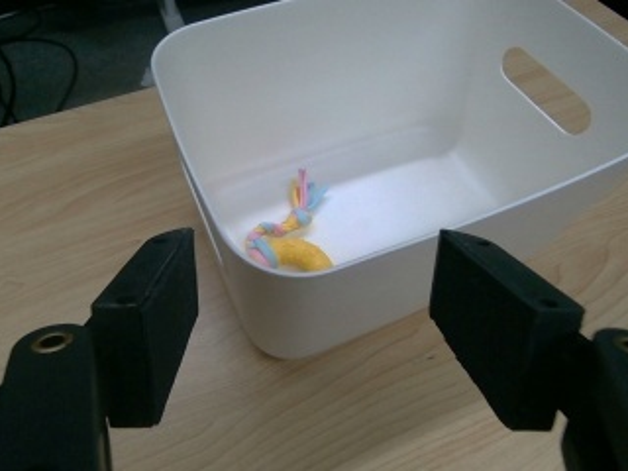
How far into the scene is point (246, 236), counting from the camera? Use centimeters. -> It's roughly 34.0 centimeters from the lens.
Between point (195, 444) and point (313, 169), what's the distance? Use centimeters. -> Just about 23.4 centimeters.
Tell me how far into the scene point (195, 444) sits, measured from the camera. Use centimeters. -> 26.1 centimeters from the camera.
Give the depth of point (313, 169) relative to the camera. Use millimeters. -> About 377 millimeters.
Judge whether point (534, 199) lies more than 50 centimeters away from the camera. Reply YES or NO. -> NO
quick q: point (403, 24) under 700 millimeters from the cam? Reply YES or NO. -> YES
